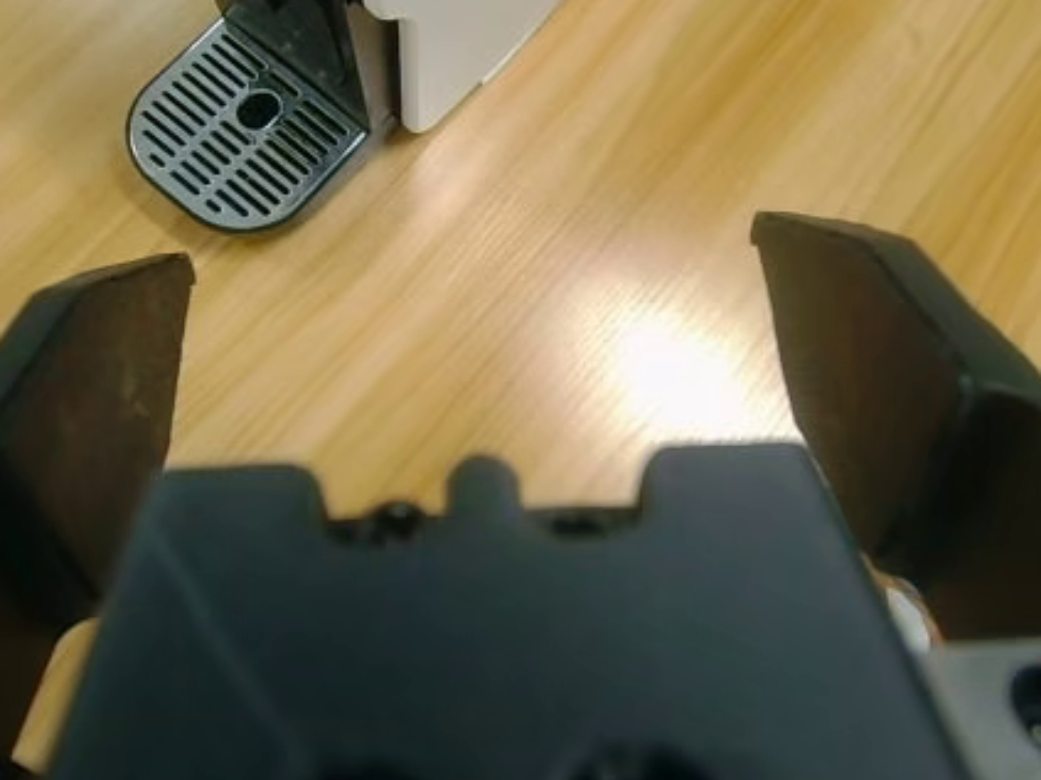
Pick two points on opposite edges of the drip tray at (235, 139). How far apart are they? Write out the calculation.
Physical size ≈ 8.3 cm
Opposite edges: (161, 76), (310, 197)
Size in pixels = √((310 − 161)² + (197 − 76)²) = 192 px
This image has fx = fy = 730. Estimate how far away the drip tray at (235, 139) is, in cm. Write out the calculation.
Depth = focal length × physical size / size in pixels = 730 × 8.3 / 192 = 31.6 cm
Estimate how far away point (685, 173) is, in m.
0.350
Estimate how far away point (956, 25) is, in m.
0.383
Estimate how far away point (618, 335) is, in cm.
32.9
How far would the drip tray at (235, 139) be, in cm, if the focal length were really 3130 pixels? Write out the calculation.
Depth = focal length × physical size / size in pixels = 3130 × 8.3 / 192 = 135.3 cm
